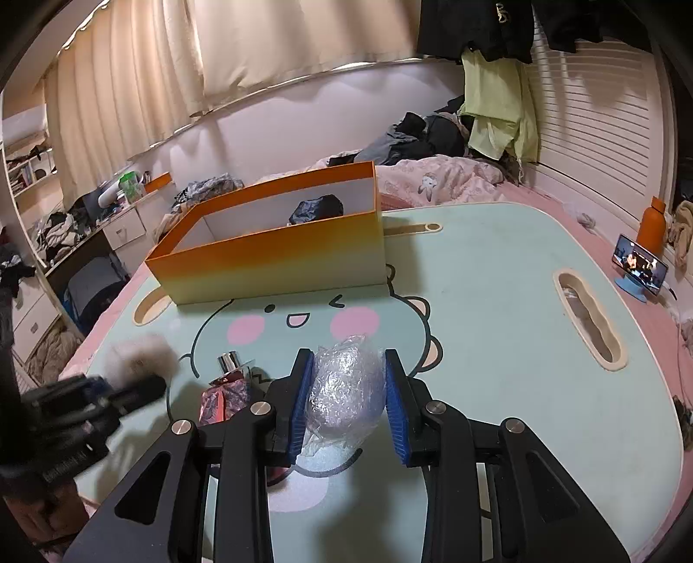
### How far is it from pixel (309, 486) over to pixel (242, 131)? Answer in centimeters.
162

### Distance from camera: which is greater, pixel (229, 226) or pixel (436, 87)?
pixel (436, 87)

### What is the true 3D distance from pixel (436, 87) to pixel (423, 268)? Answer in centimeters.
146

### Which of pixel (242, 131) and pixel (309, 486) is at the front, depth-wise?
pixel (309, 486)

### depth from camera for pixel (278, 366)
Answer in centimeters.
18

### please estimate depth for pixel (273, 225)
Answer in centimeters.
34

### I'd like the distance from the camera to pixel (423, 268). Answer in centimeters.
23

